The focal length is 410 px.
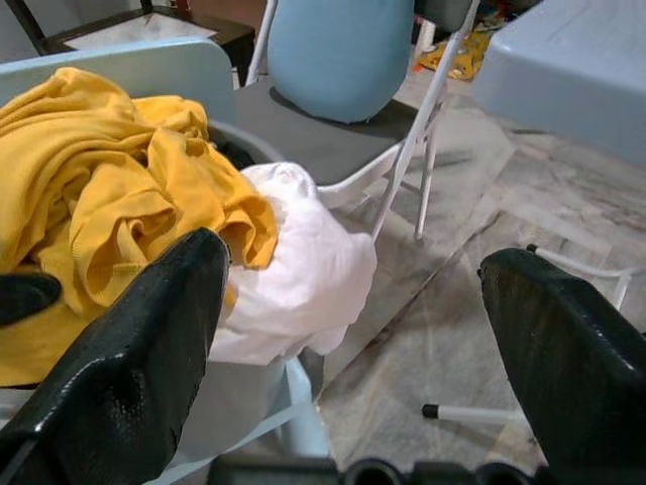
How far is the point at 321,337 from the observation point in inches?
13.42

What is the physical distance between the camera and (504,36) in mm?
260

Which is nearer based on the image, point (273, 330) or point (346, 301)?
point (273, 330)

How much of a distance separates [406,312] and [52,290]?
845mm

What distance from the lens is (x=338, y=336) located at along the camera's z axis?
1.205 ft

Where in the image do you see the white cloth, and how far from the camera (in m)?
[304, 263], 0.306 m

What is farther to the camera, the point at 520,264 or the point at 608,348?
the point at 520,264

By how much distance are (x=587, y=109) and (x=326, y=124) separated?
1.949 ft

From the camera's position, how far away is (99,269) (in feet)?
0.776

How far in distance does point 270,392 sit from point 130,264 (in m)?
0.329

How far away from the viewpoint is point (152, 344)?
6.2cm

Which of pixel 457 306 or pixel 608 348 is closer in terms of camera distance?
pixel 608 348

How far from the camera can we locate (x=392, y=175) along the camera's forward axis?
78.2cm

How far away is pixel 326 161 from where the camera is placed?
0.720m

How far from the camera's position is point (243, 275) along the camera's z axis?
294 millimetres

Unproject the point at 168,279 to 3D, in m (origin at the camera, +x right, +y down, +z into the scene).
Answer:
(-0.027, 0.007, 0.072)

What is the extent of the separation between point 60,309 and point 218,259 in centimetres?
21.1

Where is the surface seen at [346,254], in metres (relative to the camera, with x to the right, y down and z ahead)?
(0.019, 0.011, 0.328)
